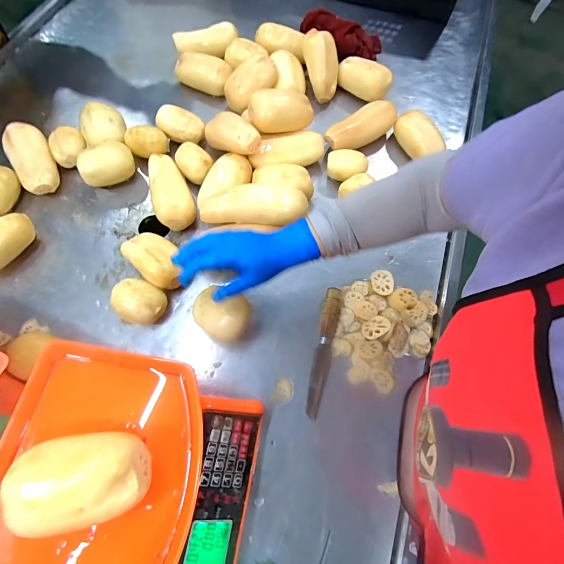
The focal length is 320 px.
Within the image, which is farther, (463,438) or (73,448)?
(73,448)

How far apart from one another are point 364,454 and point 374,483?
37 millimetres

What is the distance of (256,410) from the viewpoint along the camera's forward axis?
445 millimetres

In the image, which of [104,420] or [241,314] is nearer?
[104,420]

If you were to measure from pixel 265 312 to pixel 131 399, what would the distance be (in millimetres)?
239

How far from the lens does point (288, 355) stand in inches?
20.50

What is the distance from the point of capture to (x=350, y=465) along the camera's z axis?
0.462 meters

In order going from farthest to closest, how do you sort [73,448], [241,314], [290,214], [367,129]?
[367,129] > [290,214] > [241,314] > [73,448]

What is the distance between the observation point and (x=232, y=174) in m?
0.587

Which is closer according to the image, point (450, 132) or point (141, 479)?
point (141, 479)

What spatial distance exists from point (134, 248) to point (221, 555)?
1.441ft

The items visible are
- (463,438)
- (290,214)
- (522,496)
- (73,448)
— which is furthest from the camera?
(290,214)

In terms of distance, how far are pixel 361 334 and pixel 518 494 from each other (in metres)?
0.336

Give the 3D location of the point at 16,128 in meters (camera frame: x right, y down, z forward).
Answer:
(-0.510, -0.296, 0.617)

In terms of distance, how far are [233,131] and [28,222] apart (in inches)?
15.65

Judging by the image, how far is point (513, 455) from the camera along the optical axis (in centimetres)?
19.7

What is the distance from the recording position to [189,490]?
0.355 m

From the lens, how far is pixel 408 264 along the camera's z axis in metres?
0.583

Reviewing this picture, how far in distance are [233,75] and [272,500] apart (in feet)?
2.507

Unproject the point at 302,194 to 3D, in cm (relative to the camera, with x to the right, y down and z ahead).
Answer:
(3.6, -15.0, 55.3)

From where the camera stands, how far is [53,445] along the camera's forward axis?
1.029ft

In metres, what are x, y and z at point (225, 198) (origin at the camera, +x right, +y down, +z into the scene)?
(-0.091, -0.133, 0.514)

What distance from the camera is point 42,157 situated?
2.015ft
